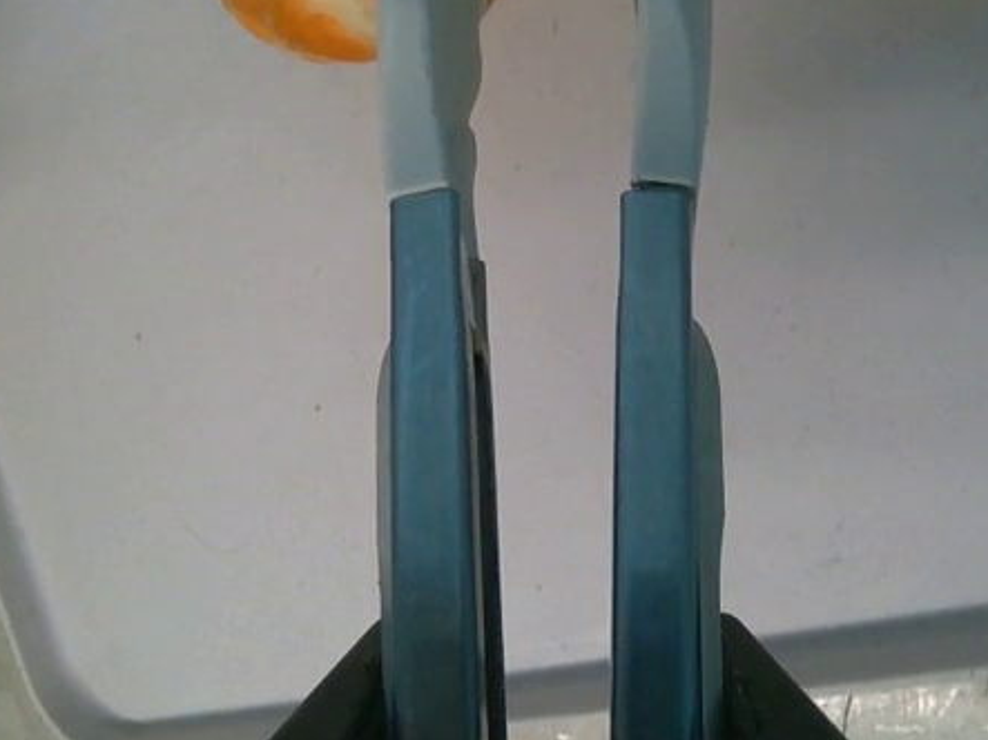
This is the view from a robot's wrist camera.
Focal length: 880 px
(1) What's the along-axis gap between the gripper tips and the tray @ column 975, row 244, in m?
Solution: 0.086 meters
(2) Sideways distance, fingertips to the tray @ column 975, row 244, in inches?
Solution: right: 3.1 inches
